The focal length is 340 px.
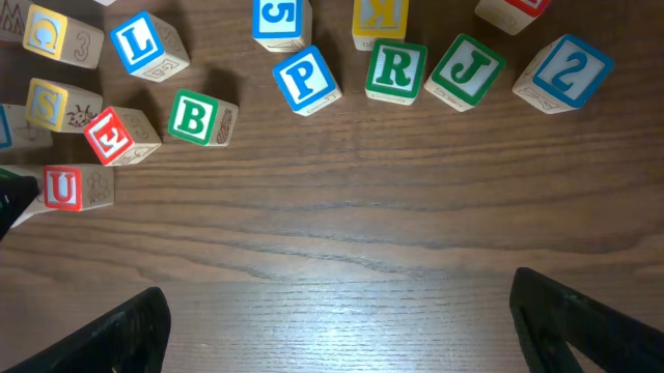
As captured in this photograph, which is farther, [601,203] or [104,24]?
[104,24]

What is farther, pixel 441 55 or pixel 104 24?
pixel 104 24

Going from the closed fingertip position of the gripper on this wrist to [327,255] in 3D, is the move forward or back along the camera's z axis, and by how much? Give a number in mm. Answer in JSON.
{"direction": "forward", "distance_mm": 144}

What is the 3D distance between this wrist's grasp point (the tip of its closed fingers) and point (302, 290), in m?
0.157

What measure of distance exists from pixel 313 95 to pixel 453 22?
101 mm

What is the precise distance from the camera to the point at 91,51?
0.242 metres

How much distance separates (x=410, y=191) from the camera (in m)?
0.225

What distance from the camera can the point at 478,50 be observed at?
0.593ft

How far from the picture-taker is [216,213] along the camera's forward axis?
0.249 metres

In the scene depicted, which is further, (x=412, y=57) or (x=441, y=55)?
(x=441, y=55)

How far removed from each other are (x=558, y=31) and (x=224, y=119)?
21.3cm

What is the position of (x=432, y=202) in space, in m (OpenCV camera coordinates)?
(0.069, 0.012, 0.223)

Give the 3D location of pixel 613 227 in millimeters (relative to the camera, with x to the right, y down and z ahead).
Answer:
(178, 27, 208)

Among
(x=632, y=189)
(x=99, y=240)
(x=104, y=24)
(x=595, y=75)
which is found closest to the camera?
(x=595, y=75)

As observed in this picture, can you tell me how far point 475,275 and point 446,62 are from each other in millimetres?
138

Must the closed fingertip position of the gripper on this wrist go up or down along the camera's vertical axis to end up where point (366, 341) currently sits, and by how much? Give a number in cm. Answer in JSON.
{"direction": "down", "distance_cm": 7.8}

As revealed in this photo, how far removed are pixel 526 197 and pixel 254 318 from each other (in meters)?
0.209

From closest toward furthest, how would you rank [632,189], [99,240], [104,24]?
1. [632,189]
2. [104,24]
3. [99,240]

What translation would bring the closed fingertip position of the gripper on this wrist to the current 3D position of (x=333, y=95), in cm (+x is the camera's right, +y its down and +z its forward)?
(0.3, -9.0, 11.4)

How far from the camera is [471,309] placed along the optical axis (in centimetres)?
22.7

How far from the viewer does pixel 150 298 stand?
88mm

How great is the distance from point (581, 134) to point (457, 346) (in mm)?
160

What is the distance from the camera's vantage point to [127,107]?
25.1cm

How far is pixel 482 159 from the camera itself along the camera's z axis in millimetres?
215

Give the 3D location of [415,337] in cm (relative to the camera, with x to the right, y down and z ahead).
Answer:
(6.1, 10.7, 23.5)

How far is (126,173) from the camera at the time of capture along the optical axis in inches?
10.13

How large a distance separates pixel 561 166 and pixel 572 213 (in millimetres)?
31
